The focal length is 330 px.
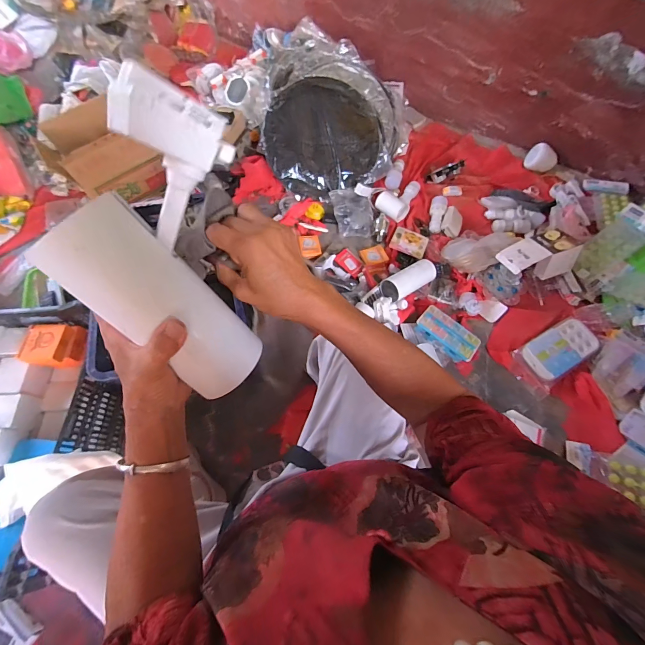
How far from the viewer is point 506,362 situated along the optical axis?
1025 mm

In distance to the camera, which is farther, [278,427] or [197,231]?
[278,427]

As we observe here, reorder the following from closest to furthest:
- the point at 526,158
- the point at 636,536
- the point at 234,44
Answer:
1. the point at 636,536
2. the point at 526,158
3. the point at 234,44

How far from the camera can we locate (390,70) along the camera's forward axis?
54.57 inches

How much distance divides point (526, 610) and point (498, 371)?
97.4cm

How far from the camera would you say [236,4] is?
1.539 metres

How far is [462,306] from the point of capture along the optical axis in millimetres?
1075

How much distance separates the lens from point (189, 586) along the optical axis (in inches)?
11.07

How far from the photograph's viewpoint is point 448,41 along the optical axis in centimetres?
121.9

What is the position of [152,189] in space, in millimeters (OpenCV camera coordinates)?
(-583, -456, 1120)

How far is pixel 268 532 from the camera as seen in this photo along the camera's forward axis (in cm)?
28.8

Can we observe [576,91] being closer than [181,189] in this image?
No

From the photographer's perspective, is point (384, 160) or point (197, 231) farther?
point (384, 160)

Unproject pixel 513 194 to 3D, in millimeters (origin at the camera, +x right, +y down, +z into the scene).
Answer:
(732, -492, 1253)

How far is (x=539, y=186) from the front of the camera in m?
1.285

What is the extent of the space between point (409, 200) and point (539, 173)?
0.598 metres

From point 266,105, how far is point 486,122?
90.1 cm

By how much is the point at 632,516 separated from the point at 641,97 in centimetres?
143.8

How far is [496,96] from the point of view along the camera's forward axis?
127.2 centimetres

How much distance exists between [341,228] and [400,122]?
0.514 m

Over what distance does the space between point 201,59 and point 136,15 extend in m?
0.291

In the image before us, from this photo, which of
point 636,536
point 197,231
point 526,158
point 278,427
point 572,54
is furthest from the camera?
point 526,158

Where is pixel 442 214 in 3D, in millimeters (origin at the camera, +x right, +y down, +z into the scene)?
(434, -389, 1178)
